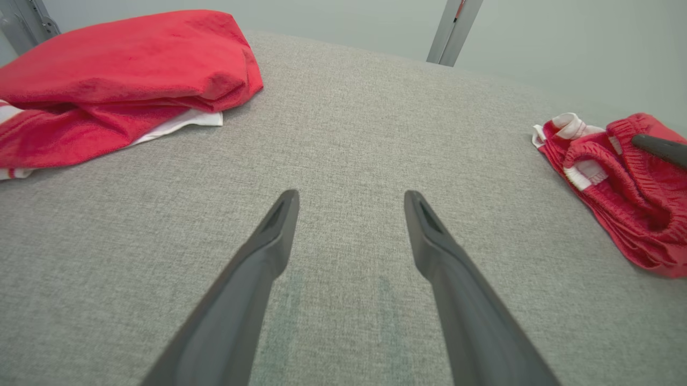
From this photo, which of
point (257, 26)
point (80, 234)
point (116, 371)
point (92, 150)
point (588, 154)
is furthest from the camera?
point (257, 26)

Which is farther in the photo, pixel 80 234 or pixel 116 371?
pixel 80 234

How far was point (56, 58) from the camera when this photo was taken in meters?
0.164

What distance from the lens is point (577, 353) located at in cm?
13.5

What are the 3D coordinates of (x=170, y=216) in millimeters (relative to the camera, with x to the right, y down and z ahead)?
(-99, 17, 147)

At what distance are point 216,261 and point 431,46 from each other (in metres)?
0.686

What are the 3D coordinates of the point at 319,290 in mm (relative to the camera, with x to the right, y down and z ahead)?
(-12, 55, 135)

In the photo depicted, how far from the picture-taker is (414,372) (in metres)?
0.121

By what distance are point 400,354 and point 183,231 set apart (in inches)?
5.11

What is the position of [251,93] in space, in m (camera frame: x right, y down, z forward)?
(-0.078, -0.079, 0.222)

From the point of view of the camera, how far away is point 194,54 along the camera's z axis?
18.9 cm

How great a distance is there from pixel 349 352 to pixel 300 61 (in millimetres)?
283

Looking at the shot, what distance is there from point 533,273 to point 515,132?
0.155 metres

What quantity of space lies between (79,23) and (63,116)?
2.423 ft

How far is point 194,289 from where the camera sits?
12.7cm

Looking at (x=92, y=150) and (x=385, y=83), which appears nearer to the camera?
(x=92, y=150)

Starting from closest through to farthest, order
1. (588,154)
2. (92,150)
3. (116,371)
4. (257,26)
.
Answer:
(116,371)
(92,150)
(588,154)
(257,26)

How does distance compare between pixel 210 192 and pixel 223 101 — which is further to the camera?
pixel 223 101

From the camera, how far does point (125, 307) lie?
117 millimetres

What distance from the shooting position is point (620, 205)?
0.185 metres

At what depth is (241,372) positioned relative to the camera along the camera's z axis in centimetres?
6.3

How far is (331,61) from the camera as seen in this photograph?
305 mm

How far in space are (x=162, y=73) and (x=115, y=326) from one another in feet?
0.507
